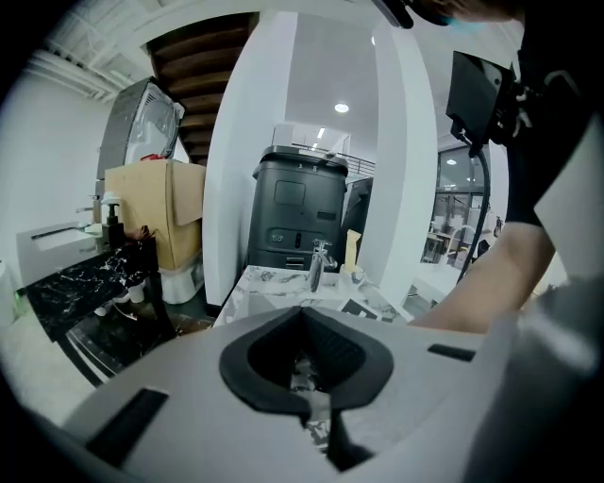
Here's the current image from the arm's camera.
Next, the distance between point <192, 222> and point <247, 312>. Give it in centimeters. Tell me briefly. The actual distance between point <192, 222> and point <247, 312> is close to 51.6 centimeters.
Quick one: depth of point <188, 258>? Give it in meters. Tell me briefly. Point <188, 258> has a depth from the camera of 0.596 meters.
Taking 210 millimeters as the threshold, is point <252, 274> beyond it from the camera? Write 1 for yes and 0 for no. 1
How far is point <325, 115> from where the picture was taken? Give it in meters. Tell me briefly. The camera sees point <325, 115> at a depth of 4.330 meters.
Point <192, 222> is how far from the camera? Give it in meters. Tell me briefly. In this image, the depth of point <192, 222> is roughly 0.586 meters.
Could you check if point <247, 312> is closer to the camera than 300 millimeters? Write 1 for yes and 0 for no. 0
